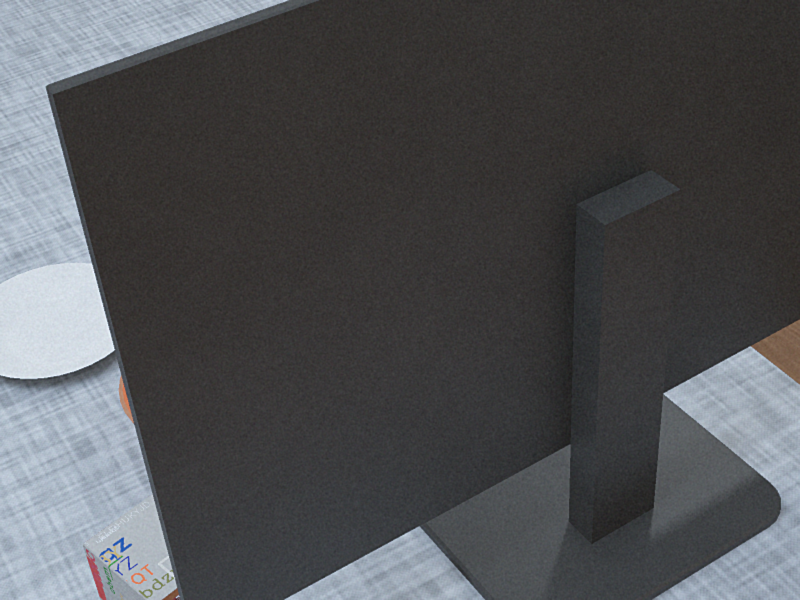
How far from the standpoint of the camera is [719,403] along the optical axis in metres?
1.04

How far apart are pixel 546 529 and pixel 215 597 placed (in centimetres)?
26.2

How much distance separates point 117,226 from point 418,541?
0.42 meters

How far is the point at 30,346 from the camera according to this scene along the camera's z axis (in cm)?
113.2

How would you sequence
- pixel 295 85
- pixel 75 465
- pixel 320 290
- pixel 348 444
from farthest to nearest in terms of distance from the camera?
pixel 75 465
pixel 348 444
pixel 320 290
pixel 295 85

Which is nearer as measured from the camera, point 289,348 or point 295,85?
point 295,85

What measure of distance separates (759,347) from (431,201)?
5.278 feet

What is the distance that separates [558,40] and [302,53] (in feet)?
0.50

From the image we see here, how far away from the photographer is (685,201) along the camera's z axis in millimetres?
829

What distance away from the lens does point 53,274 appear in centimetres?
118.8

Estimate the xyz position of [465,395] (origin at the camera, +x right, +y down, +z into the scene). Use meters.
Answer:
(0.039, 0.057, 0.809)

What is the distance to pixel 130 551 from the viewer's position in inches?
34.48

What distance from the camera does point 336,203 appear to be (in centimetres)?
67.2

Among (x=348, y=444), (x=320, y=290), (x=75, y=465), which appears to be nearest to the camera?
(x=320, y=290)

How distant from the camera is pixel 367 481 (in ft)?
2.62

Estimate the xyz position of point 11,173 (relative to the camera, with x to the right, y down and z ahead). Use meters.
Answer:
(-0.382, -0.124, 1.341)

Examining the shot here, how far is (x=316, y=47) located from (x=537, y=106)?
148 millimetres

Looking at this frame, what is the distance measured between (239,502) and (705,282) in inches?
13.43

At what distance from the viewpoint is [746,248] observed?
893 millimetres

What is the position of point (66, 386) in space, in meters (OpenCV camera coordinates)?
(-0.268, 0.070, 1.097)

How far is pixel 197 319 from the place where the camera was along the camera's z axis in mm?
661

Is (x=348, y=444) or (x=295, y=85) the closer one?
(x=295, y=85)

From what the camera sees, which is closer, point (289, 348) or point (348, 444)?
point (289, 348)
